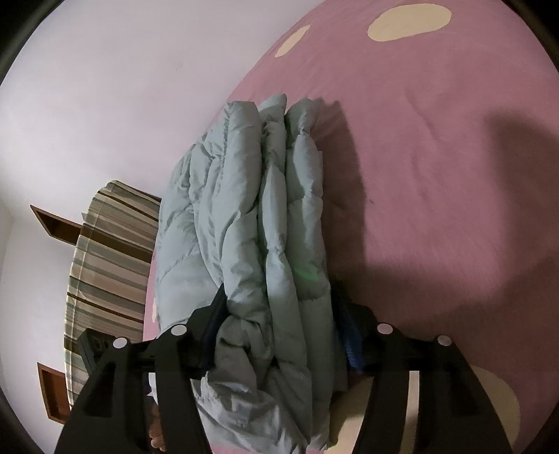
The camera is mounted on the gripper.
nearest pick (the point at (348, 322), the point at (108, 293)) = the point at (348, 322)
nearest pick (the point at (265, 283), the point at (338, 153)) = the point at (265, 283)
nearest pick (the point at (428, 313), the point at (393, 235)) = the point at (428, 313)
